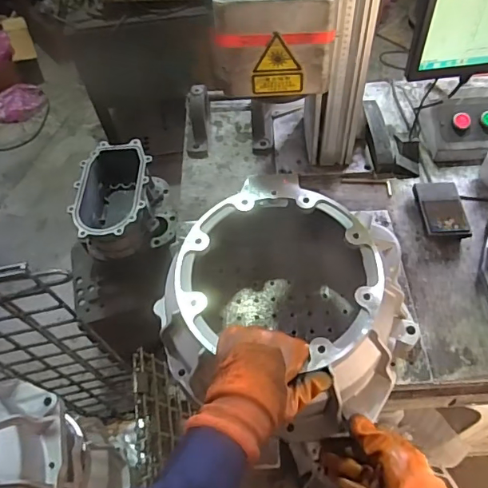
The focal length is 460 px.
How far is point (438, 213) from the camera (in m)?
0.726
